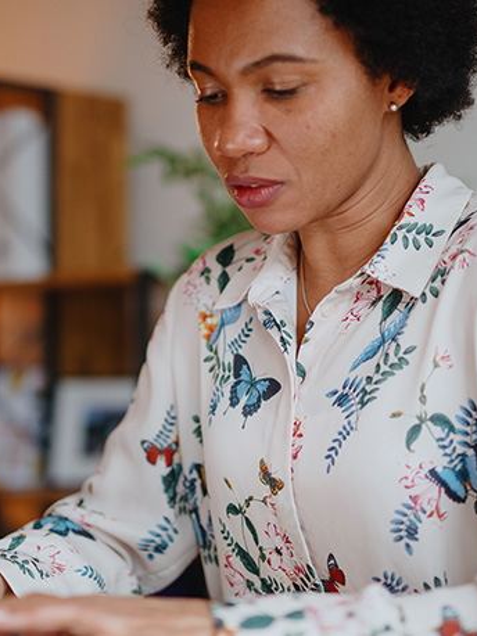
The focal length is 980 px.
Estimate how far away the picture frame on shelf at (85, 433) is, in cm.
261.1
